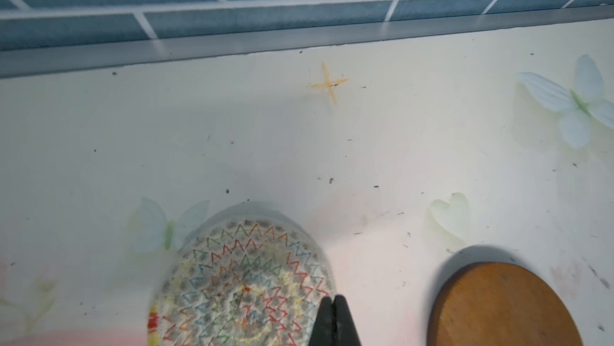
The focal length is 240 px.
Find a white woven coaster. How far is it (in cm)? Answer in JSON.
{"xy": [240, 290], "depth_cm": 14.0}
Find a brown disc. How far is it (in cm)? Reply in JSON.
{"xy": [505, 316], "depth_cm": 15.9}
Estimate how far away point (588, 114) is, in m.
0.23
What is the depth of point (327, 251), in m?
0.16
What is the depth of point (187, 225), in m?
0.14
